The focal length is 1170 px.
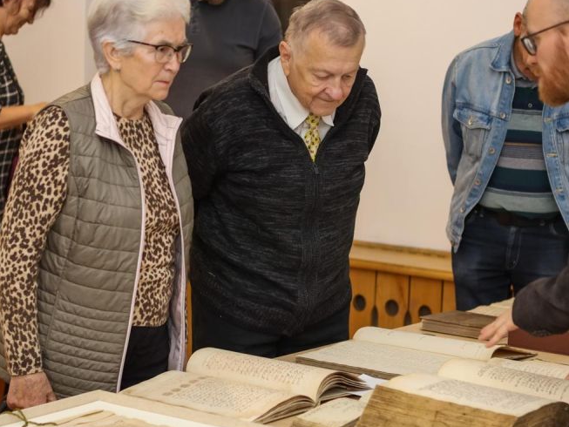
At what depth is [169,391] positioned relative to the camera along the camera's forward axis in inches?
94.5

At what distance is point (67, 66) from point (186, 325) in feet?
11.1

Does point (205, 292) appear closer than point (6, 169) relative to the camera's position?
Yes

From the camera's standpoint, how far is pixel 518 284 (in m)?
3.83

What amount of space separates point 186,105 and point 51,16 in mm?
1942

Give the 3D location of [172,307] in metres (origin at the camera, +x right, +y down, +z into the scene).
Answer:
(-0.27, 0.23, 2.86)

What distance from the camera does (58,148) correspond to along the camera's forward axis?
2567 millimetres

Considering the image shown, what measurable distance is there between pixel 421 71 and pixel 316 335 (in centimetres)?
199

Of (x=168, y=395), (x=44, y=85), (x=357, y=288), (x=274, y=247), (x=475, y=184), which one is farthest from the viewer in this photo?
(x=44, y=85)

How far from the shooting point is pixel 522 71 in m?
3.74

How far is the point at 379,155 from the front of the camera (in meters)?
5.04

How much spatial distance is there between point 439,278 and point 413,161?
1.92 feet

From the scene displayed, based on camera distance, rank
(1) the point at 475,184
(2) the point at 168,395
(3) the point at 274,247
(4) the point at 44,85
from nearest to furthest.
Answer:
(2) the point at 168,395, (3) the point at 274,247, (1) the point at 475,184, (4) the point at 44,85

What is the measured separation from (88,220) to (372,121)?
1.00 m

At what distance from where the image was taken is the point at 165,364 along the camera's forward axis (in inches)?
113

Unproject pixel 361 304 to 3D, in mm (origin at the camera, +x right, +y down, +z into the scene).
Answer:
(323, 383, 4932)

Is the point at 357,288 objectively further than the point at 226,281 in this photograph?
Yes

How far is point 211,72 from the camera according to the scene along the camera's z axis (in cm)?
434

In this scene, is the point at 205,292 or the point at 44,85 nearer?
the point at 205,292

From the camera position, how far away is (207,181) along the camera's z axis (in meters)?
3.08

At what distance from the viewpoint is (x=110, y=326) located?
2671mm

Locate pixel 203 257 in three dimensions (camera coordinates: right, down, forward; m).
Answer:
(-0.22, 0.12, 3.16)

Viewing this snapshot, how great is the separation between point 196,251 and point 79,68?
295 cm
